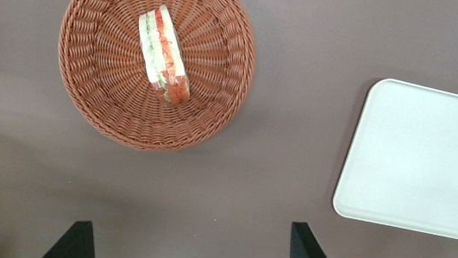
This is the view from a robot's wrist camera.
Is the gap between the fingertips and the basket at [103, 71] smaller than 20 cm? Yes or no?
no

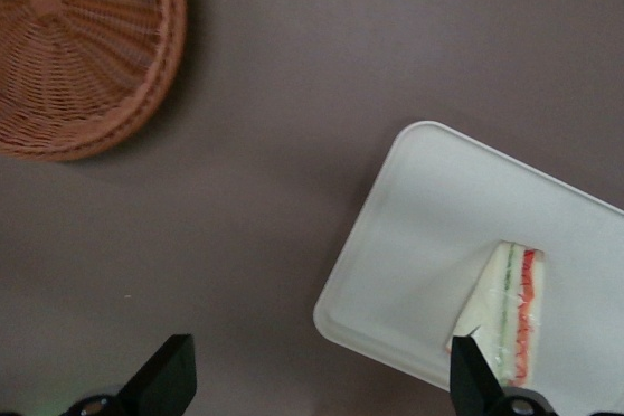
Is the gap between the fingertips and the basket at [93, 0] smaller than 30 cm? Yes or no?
no

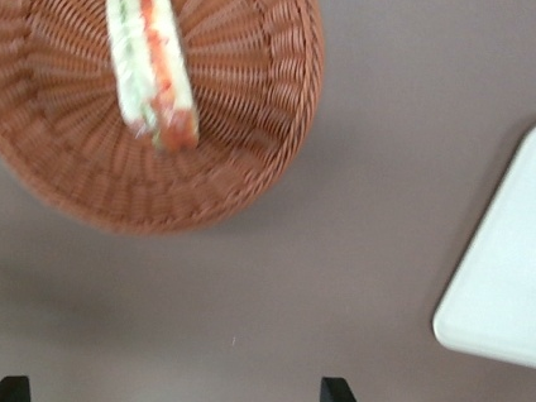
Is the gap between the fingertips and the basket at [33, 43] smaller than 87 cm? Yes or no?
yes

